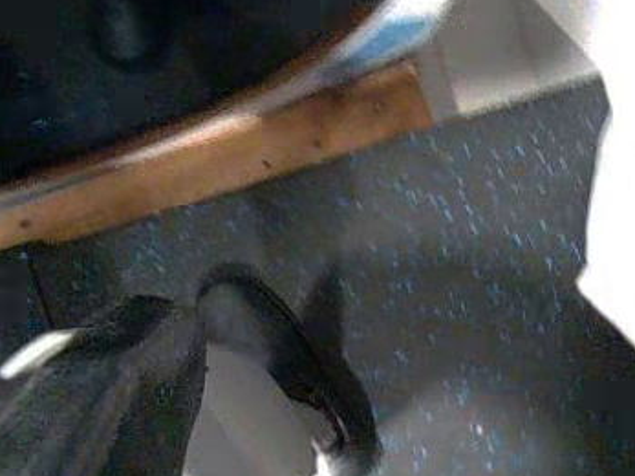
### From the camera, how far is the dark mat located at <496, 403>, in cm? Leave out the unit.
58.2

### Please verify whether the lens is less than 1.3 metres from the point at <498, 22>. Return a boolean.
True

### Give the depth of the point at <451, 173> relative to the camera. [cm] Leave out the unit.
58.3

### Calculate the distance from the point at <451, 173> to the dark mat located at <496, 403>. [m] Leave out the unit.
0.188

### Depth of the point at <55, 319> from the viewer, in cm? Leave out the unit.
60.6

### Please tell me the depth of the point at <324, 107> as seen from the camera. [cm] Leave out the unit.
65.8

